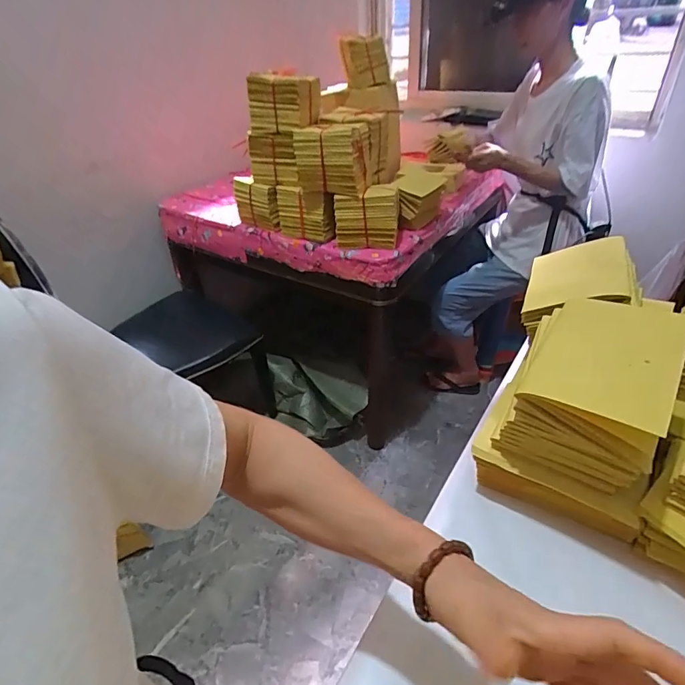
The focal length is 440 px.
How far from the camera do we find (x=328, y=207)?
123.1 centimetres

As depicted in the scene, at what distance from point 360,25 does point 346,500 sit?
2.200 m

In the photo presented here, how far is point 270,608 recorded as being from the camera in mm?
1261

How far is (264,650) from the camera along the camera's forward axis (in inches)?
46.18

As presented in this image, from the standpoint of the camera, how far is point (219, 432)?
30.1cm

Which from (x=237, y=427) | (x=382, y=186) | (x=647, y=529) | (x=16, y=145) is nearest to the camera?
(x=237, y=427)

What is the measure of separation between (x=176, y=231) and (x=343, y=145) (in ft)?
2.695

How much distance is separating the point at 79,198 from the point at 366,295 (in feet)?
4.497

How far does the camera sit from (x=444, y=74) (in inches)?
90.97

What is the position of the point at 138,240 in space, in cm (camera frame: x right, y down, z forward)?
(-86.5, -43.5, 185.7)

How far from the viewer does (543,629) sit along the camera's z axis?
23.4cm

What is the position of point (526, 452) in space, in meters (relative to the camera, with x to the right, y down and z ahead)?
(0.189, 0.113, 0.450)

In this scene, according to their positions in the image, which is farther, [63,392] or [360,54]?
[360,54]

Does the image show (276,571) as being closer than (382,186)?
No

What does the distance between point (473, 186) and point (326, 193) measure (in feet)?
2.724

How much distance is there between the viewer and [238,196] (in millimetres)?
1430

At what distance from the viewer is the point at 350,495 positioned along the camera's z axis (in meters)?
0.333

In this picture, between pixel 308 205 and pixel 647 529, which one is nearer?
pixel 647 529

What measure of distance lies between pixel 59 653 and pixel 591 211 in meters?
1.683

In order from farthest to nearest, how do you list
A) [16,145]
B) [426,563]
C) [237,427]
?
[16,145]
[237,427]
[426,563]

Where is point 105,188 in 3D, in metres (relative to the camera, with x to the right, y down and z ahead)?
(-0.977, -0.635, 1.806)

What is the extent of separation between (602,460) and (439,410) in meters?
1.511

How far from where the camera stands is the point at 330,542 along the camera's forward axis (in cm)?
32.4
